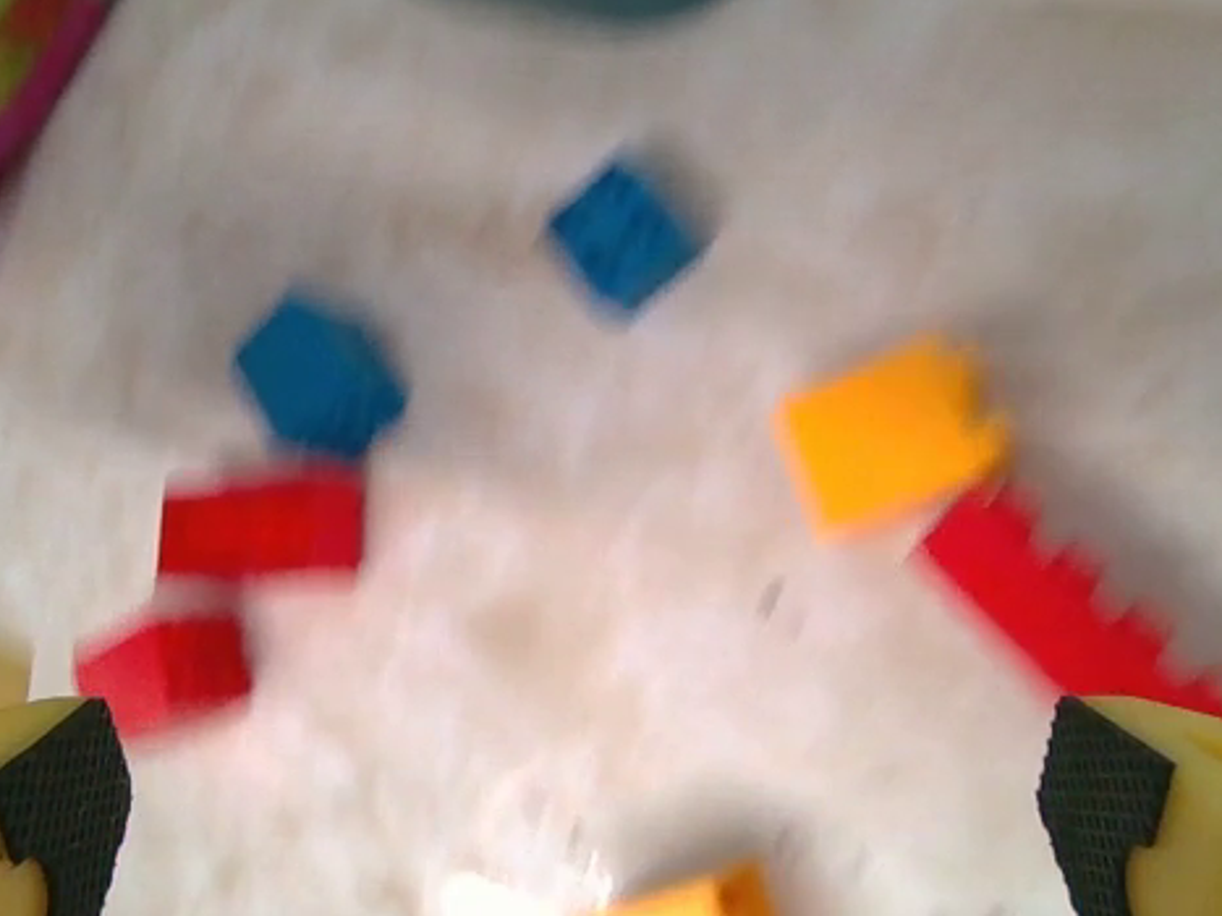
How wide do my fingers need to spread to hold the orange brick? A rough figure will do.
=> 0.04 metres
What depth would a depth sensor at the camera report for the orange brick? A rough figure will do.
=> 0.22 metres
